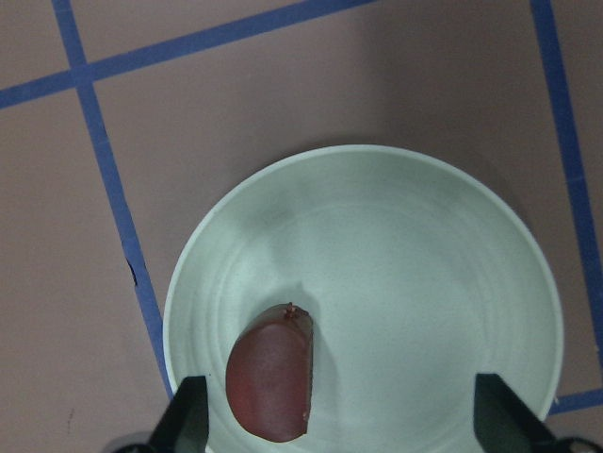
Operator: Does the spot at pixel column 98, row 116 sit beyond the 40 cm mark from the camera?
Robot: No
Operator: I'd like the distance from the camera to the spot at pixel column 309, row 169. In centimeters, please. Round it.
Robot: 22 cm
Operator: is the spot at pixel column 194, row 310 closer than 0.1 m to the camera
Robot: No
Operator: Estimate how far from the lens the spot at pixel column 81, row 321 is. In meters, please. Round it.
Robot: 0.25 m
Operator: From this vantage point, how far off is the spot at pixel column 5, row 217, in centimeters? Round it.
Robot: 25 cm
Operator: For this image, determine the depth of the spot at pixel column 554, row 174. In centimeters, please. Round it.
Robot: 23 cm
